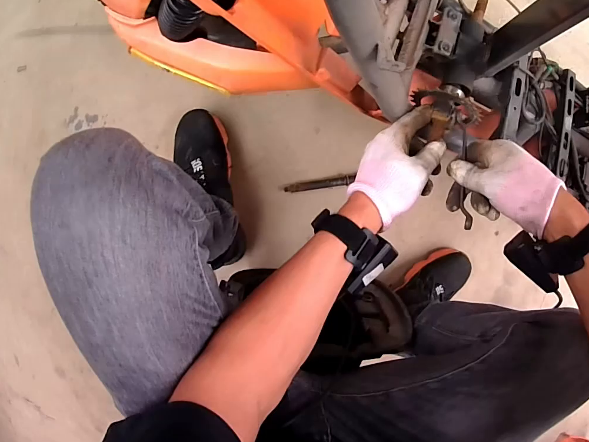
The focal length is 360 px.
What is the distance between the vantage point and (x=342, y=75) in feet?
1.221

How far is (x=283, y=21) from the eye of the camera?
29.8 cm

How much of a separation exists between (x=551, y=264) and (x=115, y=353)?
0.365 m

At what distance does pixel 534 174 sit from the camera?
0.257 meters

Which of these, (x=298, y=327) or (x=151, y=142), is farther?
(x=151, y=142)

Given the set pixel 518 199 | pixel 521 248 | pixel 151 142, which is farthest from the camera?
pixel 151 142

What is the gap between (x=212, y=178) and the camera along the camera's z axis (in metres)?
0.540

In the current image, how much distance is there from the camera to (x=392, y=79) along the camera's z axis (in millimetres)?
311

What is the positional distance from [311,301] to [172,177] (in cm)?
15.2

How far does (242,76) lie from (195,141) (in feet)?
0.756

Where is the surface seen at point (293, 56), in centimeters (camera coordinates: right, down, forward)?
(-0.7, -15.2, 31.7)

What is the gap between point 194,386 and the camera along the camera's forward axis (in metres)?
0.248

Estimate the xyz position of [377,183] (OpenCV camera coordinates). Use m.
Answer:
(0.077, -0.035, 0.330)

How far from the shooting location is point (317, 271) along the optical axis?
31.1cm

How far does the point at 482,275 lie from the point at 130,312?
27.02 inches

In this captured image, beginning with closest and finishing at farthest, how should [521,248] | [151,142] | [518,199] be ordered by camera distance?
[518,199] → [521,248] → [151,142]

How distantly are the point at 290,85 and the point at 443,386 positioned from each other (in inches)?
13.81

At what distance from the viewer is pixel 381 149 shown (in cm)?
33.8

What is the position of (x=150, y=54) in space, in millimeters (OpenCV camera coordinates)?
(-173, -176, 359)

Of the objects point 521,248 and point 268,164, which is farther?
point 268,164

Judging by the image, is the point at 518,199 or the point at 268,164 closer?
the point at 518,199

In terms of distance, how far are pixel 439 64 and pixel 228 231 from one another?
35.4cm

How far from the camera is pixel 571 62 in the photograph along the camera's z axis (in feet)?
1.901
